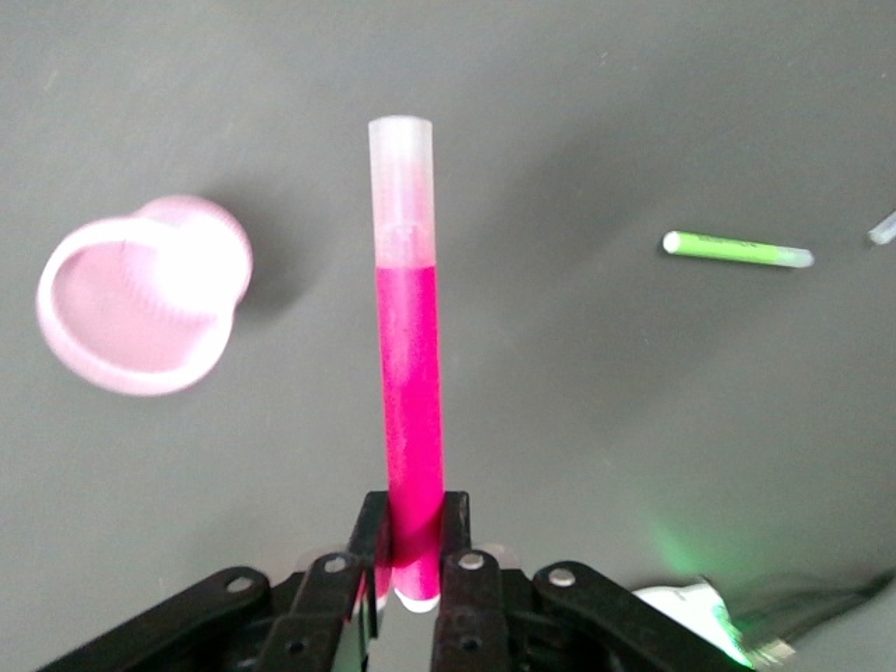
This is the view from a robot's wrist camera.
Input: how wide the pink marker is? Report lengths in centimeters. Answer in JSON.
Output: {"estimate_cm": 1.5}
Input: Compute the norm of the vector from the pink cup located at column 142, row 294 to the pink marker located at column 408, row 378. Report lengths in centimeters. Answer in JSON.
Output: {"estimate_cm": 30.4}
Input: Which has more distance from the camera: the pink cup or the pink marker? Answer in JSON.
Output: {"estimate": "pink cup"}
